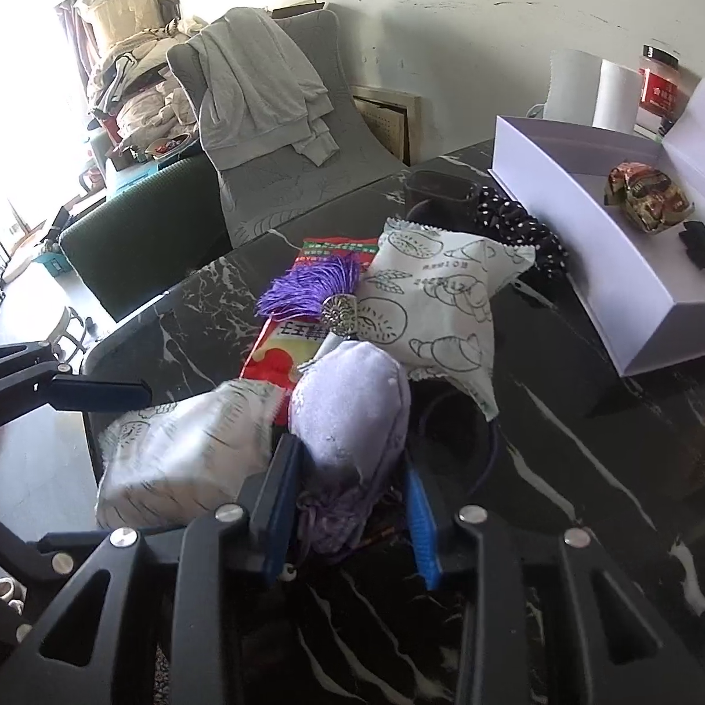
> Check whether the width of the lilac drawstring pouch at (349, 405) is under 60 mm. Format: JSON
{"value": true}
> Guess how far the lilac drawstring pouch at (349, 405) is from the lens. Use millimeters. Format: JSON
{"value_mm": 111}
